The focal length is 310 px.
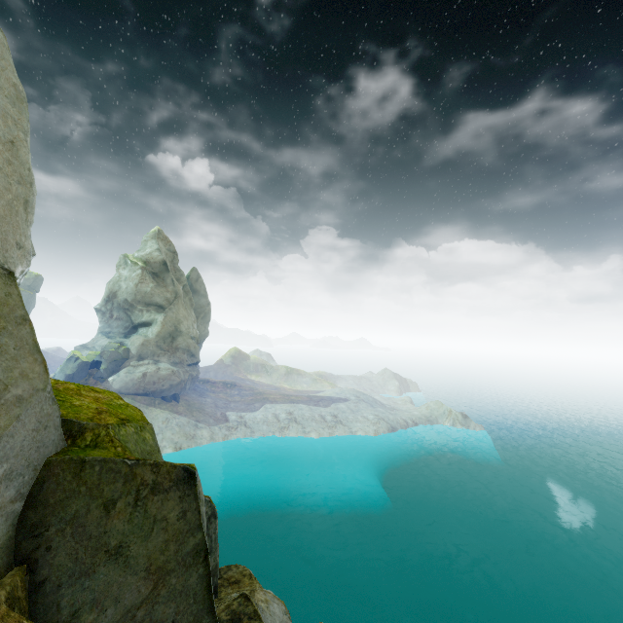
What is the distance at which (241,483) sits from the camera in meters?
34.4

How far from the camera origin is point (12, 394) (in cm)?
647

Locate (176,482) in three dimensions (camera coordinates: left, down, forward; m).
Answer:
(3.52, 4.46, 8.14)

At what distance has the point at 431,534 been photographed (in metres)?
39.6

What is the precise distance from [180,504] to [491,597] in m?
38.5

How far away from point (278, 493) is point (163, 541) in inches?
1235

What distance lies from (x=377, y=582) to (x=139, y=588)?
33537 mm

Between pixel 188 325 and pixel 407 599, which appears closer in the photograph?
pixel 407 599

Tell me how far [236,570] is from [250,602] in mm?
2575

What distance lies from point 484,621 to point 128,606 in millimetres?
35958

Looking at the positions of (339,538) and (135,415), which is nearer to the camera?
(135,415)

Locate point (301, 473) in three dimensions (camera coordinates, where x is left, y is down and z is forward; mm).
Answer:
(1230, 19512, 37500)

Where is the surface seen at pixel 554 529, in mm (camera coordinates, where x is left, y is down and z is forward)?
(-31992, 28658, 41031)

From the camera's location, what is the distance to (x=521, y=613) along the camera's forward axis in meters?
28.8

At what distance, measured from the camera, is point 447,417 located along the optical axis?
5850cm

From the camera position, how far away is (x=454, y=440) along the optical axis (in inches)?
2200

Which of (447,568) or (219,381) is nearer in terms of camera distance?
(447,568)

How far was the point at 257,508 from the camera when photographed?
110 ft

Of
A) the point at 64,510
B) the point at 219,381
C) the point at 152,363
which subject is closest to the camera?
the point at 64,510

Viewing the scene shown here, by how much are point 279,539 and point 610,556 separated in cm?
3958

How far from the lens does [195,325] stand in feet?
194

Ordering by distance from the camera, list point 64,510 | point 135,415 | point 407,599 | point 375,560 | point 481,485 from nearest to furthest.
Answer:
point 64,510 → point 135,415 → point 407,599 → point 375,560 → point 481,485

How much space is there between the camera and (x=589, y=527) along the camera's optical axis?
43750mm
